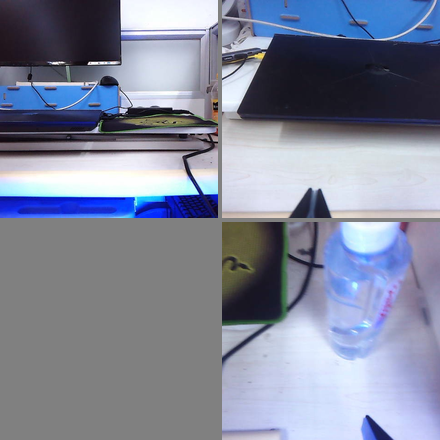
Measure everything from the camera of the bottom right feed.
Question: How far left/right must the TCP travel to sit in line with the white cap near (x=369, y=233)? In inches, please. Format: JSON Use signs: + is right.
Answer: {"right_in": 1.7}

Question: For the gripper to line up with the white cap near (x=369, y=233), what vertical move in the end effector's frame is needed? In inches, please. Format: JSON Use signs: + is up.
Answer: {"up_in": 2.7}

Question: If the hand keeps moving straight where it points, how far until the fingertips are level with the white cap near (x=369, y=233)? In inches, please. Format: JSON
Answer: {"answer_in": 2.5}

